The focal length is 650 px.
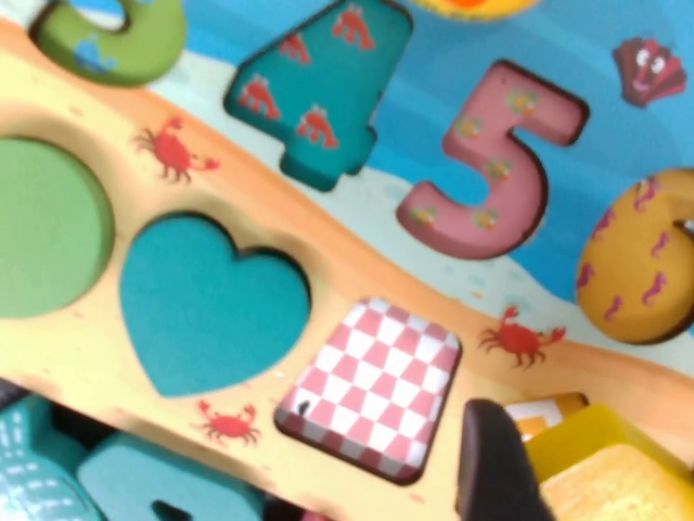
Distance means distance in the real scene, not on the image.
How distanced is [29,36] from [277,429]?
9.2 cm

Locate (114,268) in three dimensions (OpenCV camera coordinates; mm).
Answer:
(-44, 0, 131)

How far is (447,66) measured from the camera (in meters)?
0.130

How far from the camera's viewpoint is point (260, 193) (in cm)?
13.0

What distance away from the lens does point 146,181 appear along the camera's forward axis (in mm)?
129

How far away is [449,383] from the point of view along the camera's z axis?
0.141m

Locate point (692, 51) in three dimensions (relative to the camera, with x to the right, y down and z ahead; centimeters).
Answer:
(7.1, -4.3, 13.2)

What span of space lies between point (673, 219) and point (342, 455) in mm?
86

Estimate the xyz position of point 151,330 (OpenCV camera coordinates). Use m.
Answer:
(-0.036, 0.012, 0.126)

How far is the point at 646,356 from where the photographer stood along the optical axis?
0.461 ft

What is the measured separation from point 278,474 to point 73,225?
0.066 m

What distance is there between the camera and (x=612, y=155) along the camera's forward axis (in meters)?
0.135

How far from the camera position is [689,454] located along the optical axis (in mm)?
145

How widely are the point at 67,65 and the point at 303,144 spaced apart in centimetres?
4.7

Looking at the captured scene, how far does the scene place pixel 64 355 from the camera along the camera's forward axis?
0.132 metres

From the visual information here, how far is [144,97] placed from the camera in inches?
5.00

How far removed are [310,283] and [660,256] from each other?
7.5 centimetres

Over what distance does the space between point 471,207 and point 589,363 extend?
1.64 inches
